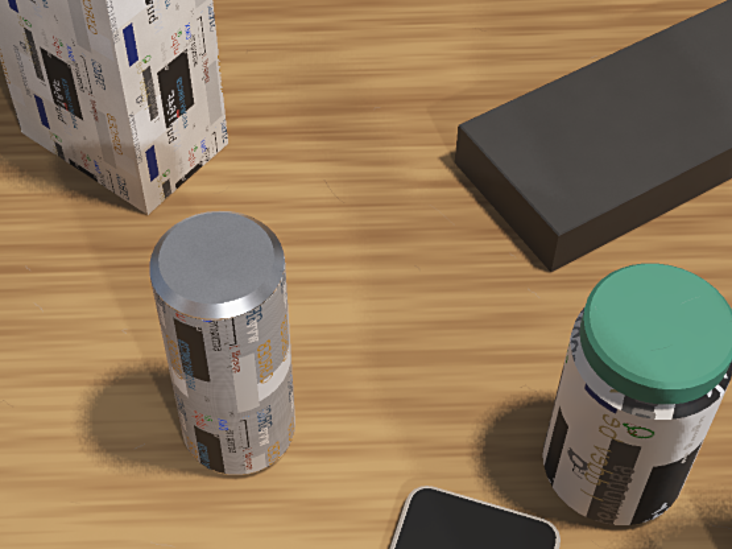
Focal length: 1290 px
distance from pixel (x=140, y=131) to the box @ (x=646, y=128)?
The distance is about 0.264 metres.
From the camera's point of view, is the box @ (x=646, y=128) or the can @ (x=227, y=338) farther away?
I think the box.
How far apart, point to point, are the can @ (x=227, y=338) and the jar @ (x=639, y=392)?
The distance is about 0.159 metres.
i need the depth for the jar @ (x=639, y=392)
Its depth is about 0.495 metres.
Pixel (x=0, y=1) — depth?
Roughly 0.632 metres.
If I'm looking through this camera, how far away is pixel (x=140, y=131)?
It's about 0.641 metres away.
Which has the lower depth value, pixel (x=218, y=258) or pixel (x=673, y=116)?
pixel (x=218, y=258)
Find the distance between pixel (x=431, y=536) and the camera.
Approximately 0.570 metres.
